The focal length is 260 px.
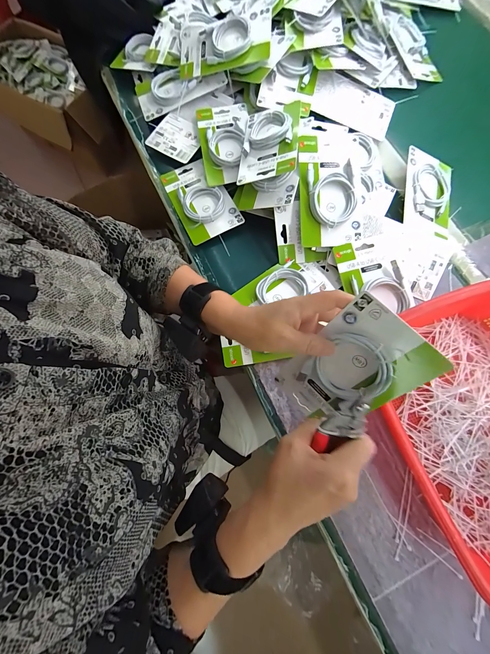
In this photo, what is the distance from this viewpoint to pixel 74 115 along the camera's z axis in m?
1.083

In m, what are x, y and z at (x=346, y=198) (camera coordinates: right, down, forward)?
(0.164, -0.207, 0.424)

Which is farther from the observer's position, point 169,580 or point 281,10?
point 281,10

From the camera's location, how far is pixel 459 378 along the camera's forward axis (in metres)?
0.378

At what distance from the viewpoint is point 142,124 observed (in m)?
0.542

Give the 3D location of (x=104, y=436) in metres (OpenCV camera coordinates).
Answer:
(-0.107, 0.083, 0.201)

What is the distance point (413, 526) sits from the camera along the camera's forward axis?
35.2cm

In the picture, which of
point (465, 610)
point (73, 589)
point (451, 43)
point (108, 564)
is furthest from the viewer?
point (451, 43)

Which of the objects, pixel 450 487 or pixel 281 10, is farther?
pixel 281 10

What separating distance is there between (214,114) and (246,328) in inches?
19.03

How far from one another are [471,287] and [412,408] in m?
0.179

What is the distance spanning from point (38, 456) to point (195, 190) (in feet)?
1.535

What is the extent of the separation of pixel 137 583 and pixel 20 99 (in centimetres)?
174.6

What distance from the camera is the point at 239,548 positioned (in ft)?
0.772

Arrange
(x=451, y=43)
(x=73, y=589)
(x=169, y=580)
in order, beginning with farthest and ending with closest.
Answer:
(x=451, y=43) → (x=169, y=580) → (x=73, y=589)

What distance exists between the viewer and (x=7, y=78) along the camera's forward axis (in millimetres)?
1200

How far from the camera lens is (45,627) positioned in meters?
0.146

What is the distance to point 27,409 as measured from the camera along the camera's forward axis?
162mm

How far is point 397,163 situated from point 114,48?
682 mm

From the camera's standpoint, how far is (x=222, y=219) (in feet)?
1.526

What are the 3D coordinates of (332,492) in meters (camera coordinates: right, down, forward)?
(0.075, 0.143, 0.226)

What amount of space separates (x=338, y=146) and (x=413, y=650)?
0.738m

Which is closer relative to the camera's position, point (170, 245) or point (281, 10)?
point (170, 245)
